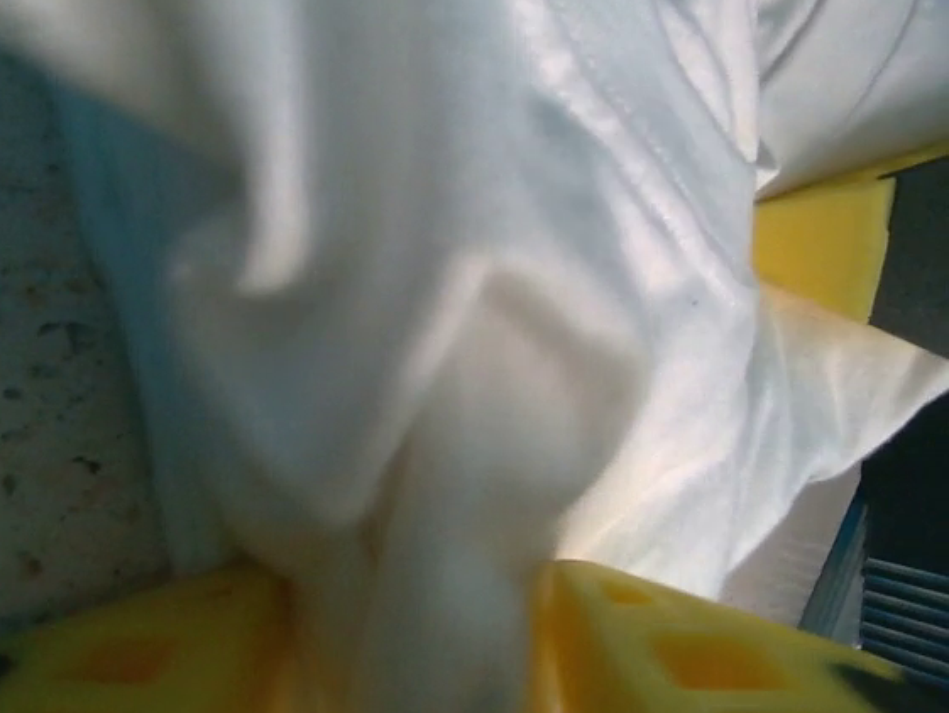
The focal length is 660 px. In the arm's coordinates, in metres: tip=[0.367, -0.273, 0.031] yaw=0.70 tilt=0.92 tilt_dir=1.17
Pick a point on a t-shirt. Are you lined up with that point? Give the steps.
T-shirt: at (408, 454)
Spot straight below the gripper: (416, 593)
Error right in the image ≈ -0.012 m
Error up in the image ≈ 0.025 m
Image right, in the arm's axes = (cos(yaw), sin(yaw)) = (cos(0.70), sin(0.70)) = (0.765, 0.644)
Image up, in the arm's axes = (-sin(yaw), cos(yaw)) = (-0.644, 0.765)
Move = error right · image right + error up · image up = -0.012 · (0.765, 0.644) + 0.025 · (-0.644, 0.765) = (-0.025, 0.011) m
Goal = tip + move = (0.367, -0.273) + (-0.025, 0.011) = (0.342, -0.262) m
Distance to move = √((-0.025)² + 0.011²) = 0.027 m
Lined up (within 0.02 m)? 0.027 ≥ 0.02, so no
